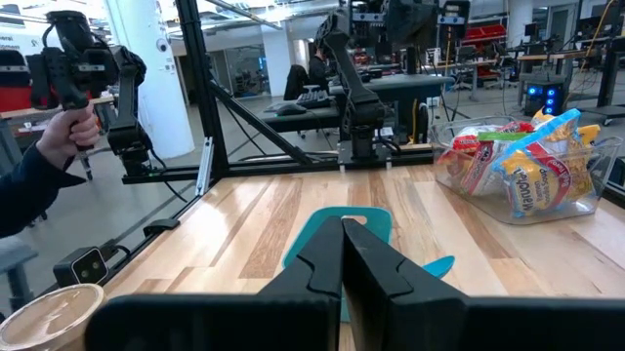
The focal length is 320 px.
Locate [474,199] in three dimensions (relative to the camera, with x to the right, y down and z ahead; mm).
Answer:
(272, 36, 533)

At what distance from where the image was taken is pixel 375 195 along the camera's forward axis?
60.3 centimetres

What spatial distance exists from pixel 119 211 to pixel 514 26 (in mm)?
5671

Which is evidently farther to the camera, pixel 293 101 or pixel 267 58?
pixel 267 58

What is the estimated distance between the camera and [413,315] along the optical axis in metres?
0.05

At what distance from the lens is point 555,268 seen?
14.10 inches

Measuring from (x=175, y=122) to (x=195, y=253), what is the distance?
11.598ft

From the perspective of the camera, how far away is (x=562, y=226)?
0.43 m

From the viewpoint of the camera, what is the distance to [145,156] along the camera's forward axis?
83.4 centimetres

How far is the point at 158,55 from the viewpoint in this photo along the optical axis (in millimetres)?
3450

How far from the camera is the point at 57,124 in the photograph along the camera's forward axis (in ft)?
1.67

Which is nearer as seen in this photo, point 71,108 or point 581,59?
point 71,108

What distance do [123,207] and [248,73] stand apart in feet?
8.98

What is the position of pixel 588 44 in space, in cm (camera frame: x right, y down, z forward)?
(390.1, -189.6, 446.8)

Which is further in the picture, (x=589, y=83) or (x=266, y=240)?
(x=589, y=83)

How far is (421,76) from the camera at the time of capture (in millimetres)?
1382

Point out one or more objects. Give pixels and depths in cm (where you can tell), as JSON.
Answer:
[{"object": "red noodle packs", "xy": [479, 157], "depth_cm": 49.8}, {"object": "transparent bin", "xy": [598, 196]}]

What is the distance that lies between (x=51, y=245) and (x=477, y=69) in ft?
18.51
